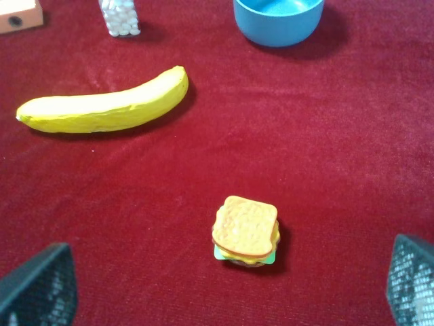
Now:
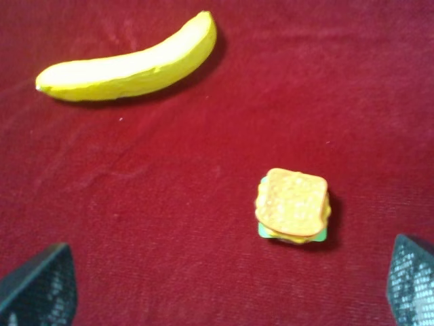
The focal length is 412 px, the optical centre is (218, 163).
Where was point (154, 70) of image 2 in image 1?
[130, 107]
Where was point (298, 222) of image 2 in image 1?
[250, 243]
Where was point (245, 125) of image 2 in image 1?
[208, 161]
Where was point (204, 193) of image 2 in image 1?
[165, 220]
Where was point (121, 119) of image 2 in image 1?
[92, 151]
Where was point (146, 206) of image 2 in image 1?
[108, 229]
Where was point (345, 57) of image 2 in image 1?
[297, 111]
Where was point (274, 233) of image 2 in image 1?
[228, 254]
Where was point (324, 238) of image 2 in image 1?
[273, 261]
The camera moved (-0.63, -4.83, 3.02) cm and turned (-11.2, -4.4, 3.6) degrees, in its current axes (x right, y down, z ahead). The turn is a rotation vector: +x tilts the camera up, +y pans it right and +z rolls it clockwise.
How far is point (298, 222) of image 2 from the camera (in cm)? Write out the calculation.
Same point in image 1: (250, 243)
Lens distortion: small
With the camera's turn undone = (250, 243) rotated by (11.2, 4.4, -3.6) degrees = (284, 159)
Parallax in y = 159 − 222 = -63 px
Pixels from centre = 159 − 163 = -4 px
Depth = (focal length × move down − pixels from centre × move ahead) / parallax = (412 × (-4.83) − (-4) × 3.02) / (-63) = (-1989.96 − (-12.08)) / (-63) = -1977.88 / (-63) = 31.4 cm
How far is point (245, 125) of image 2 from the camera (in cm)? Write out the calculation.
Same point in image 1: (208, 161)
Lens distortion: small
With the camera's turn undone = (208, 161) rotated by (11.2, 4.4, -3.6) degrees = (237, 79)
Parallax in y = 79 − 125 = -46 px
Pixels from centre = 79 − 163 = -84 px
Depth = (focal length × move down − pixels from centre × move ahead) / parallax = (412 × (-4.83) − (-84) × 3.02) / (-46) = (-1989.96 − (-253.68)) / (-46) = -1736.28 / (-46) = 37.7 cm
